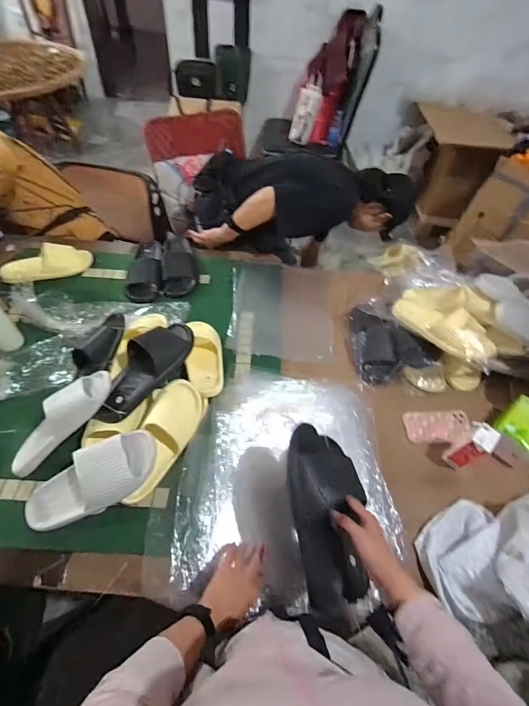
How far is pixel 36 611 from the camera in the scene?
774 mm

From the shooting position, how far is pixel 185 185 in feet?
4.535

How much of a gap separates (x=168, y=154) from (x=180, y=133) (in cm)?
9.1

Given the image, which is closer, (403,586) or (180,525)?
(403,586)

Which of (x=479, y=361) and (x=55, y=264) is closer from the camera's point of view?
(x=479, y=361)

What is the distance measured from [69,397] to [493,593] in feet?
2.784

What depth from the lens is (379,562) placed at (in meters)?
0.496

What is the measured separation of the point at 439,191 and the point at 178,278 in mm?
1612

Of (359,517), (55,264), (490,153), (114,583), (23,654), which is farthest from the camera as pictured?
(490,153)

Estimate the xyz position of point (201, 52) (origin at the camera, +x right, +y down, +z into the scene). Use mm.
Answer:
(-340, -1611, 1868)

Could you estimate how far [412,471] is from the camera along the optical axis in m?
0.802

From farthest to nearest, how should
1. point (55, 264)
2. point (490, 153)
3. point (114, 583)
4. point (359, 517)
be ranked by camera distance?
1. point (490, 153)
2. point (55, 264)
3. point (114, 583)
4. point (359, 517)

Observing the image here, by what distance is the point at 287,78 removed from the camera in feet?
6.162

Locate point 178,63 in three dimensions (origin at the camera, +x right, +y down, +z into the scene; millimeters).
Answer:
(-470, -1586, 1910)

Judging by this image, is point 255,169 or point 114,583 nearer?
point 114,583

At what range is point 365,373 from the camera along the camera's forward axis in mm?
881

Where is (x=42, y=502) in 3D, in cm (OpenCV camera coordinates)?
(-41.6, 28.0, 65.2)

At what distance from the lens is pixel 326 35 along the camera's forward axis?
171.1 centimetres

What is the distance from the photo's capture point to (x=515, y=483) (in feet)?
2.448

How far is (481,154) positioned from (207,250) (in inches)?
58.25

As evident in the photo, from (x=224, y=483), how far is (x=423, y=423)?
18.77 inches

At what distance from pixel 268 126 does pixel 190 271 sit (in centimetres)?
158.6

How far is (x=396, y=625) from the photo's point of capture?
465 mm
